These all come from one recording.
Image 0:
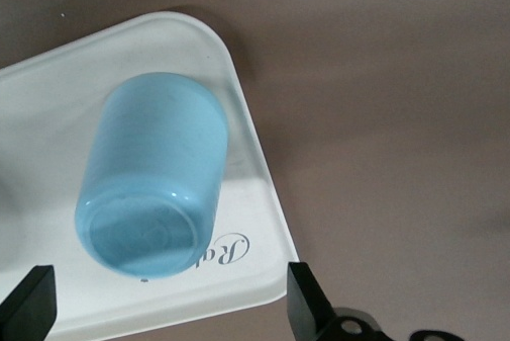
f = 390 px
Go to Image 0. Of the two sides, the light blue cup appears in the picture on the left.
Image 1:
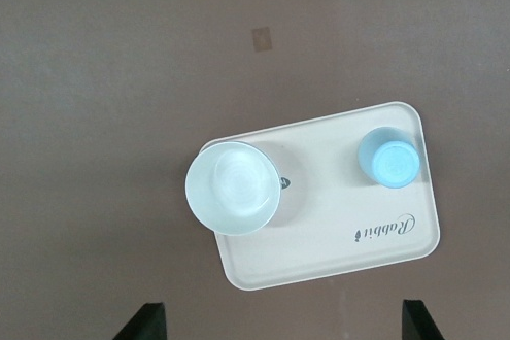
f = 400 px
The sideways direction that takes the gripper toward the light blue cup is right.
